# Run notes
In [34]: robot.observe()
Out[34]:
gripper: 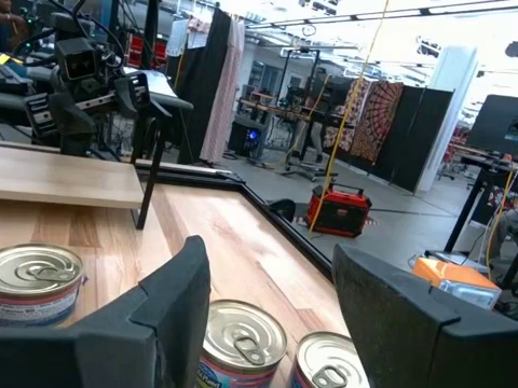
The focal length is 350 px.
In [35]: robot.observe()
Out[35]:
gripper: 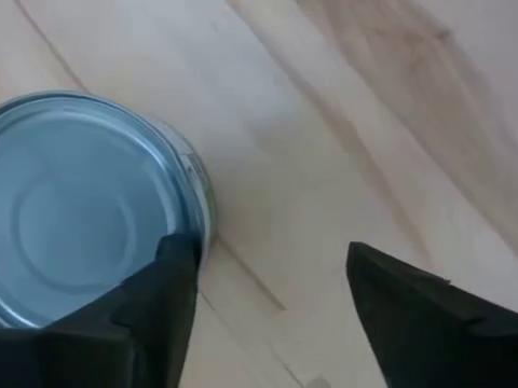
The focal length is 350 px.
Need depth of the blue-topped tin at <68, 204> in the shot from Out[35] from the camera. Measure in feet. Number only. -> 0.3
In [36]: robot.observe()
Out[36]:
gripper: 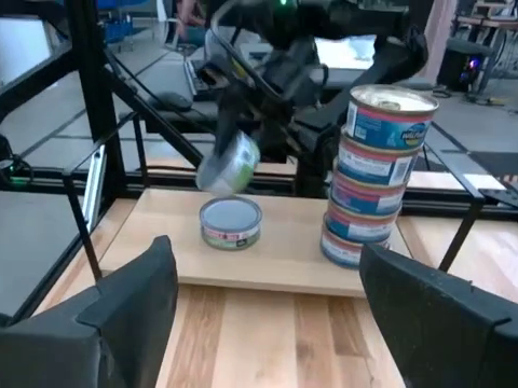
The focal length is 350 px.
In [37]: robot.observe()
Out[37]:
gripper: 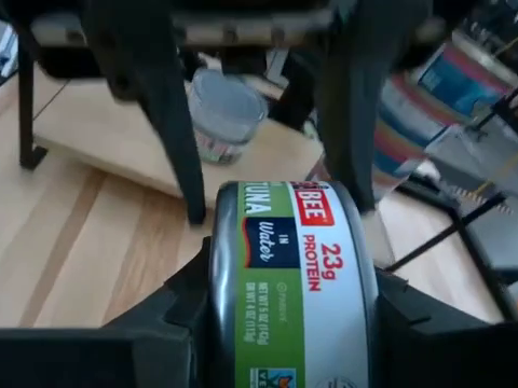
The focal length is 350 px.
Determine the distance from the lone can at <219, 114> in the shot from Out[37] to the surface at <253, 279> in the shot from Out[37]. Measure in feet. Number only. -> 0.9
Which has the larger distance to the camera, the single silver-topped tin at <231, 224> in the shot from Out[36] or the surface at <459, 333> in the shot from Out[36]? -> single silver-topped tin at <231, 224> in the shot from Out[36]
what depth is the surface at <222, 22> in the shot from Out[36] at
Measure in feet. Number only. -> 1.4
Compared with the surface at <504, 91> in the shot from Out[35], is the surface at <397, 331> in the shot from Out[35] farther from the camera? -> No.
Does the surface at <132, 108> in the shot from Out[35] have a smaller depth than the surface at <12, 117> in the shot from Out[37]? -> Yes.
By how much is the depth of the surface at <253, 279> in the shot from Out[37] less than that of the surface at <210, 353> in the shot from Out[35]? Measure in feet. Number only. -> 0.2
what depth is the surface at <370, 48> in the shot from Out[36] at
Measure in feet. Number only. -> 3.7
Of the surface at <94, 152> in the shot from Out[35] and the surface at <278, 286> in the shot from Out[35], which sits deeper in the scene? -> surface at <278, 286> in the shot from Out[35]
